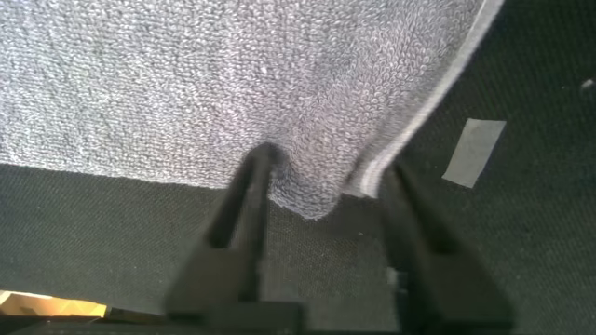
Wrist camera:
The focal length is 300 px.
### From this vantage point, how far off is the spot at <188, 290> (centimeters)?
Around 7.1 centimeters.

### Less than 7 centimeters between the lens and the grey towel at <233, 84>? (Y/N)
N.

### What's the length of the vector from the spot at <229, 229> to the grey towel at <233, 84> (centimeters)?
About 5.4 centimeters, straight-line.

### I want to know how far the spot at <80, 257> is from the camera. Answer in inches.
I'd estimate 7.8 inches.

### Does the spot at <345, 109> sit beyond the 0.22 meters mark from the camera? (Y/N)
N.

